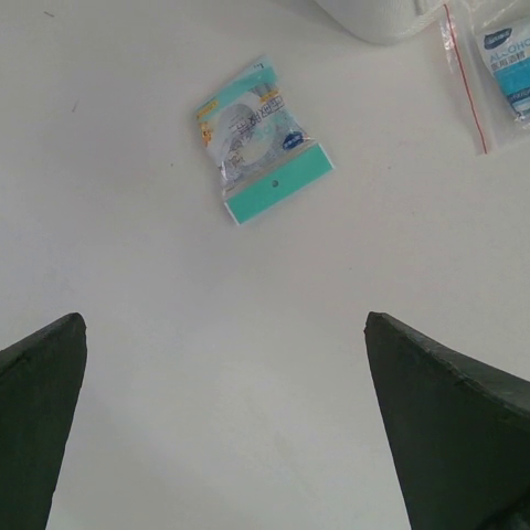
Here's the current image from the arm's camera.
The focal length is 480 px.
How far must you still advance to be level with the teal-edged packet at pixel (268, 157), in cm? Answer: 18.5 cm
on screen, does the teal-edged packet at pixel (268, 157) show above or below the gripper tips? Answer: above
